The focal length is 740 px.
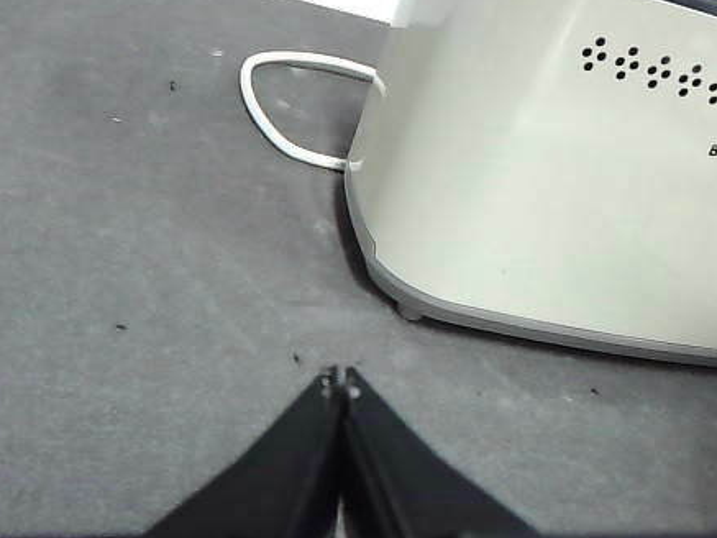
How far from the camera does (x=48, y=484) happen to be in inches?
9.44

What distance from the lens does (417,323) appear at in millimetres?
365

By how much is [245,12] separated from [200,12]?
4.9cm

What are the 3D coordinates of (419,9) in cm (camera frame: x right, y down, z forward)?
(2.7, -11.8, 33.5)

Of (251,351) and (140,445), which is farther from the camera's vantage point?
(251,351)

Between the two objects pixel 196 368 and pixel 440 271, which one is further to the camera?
pixel 440 271

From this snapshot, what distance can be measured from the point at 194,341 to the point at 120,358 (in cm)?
3.1

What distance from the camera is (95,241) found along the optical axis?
0.34 m

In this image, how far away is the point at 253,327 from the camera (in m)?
0.33

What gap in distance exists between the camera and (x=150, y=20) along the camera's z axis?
0.58 metres

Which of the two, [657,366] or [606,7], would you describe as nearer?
[606,7]

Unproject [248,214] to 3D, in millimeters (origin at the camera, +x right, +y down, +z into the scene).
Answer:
(-59, -30, 399)

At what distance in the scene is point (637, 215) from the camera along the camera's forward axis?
12.60 inches

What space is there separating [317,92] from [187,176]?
0.19 meters

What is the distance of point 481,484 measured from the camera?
0.29 m

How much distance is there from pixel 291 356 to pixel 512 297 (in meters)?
0.10

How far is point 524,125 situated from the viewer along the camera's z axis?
292 millimetres

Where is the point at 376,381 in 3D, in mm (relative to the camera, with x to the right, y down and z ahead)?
(8, 48, 323)

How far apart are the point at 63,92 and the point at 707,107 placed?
35.5 cm

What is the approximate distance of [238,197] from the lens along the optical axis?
0.41 metres

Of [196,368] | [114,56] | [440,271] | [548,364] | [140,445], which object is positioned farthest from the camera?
[114,56]

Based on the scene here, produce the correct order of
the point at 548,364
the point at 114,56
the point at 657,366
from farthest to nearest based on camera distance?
the point at 114,56 > the point at 657,366 > the point at 548,364

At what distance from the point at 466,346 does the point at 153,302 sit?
14.8cm
